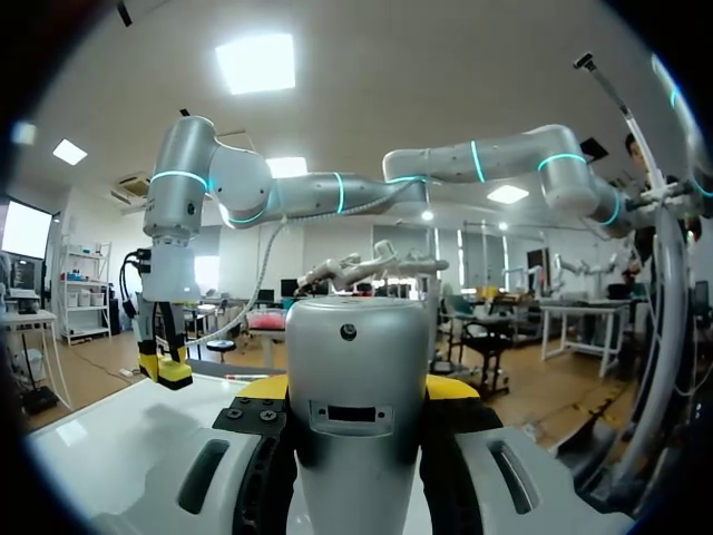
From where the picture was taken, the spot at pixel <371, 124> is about 2.100 meters away.
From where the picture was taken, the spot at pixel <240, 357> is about 2.719 meters away.
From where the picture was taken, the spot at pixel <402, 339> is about 0.070 meters away.
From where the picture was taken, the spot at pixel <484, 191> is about 3.475 meters away.
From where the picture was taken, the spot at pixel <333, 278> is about 1.535 meters away.
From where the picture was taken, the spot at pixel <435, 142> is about 2.335 meters away.
